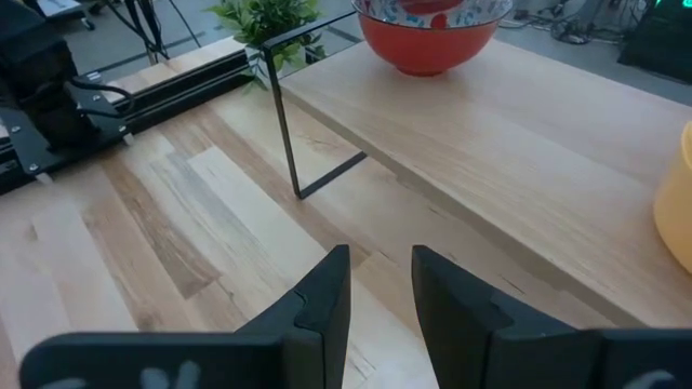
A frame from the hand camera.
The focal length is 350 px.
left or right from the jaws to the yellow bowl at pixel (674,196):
Right.
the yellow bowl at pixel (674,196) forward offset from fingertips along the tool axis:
0.059 m.
